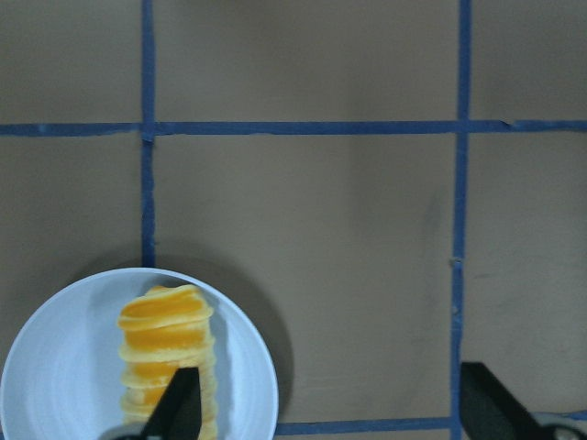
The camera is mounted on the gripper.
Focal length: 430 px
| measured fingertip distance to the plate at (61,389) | 26.6 cm |
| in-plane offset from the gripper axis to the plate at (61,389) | 19.3 cm left / 9.1 cm down |
